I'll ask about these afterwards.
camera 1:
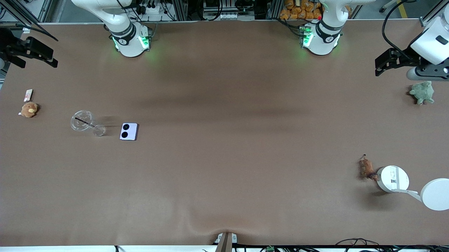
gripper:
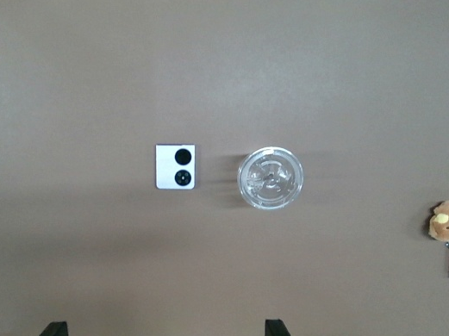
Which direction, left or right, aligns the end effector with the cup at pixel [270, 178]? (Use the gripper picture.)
right
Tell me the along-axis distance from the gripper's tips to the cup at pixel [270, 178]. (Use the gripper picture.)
approx. 36.2 centimetres
